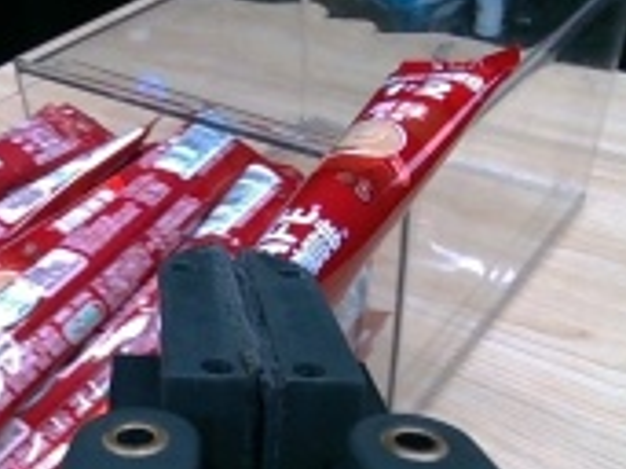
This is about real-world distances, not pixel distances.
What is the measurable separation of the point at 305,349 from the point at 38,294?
0.11m

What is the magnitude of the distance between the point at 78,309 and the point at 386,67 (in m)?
0.28

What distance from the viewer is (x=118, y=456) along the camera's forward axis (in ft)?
0.22

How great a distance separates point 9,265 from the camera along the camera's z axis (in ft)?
0.61

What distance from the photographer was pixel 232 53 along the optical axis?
0.38 meters

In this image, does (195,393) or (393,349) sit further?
(393,349)

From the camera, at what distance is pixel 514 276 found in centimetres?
34.2

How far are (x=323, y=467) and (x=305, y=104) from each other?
0.39 m

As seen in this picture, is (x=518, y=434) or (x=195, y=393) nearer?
(x=195, y=393)

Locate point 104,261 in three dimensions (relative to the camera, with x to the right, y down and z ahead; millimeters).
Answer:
(-51, 7, 188)

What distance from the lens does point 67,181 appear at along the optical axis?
0.23m

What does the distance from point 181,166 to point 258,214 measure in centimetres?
2.6

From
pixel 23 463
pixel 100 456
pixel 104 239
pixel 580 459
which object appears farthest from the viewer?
pixel 580 459

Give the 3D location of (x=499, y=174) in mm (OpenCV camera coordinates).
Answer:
(58, -19, 275)

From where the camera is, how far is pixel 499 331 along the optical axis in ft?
1.07

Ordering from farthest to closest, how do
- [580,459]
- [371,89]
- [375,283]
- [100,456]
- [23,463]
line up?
1. [371,89]
2. [580,459]
3. [375,283]
4. [23,463]
5. [100,456]

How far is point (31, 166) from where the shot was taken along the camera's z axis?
0.780 ft

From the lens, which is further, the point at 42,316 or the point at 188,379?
the point at 42,316

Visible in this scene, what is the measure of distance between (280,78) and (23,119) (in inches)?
6.86

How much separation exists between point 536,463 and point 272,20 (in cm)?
24.3

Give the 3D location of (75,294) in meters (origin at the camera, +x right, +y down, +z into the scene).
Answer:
(-0.055, 0.014, 0.179)

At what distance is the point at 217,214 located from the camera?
0.22 metres

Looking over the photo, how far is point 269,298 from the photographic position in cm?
9.7
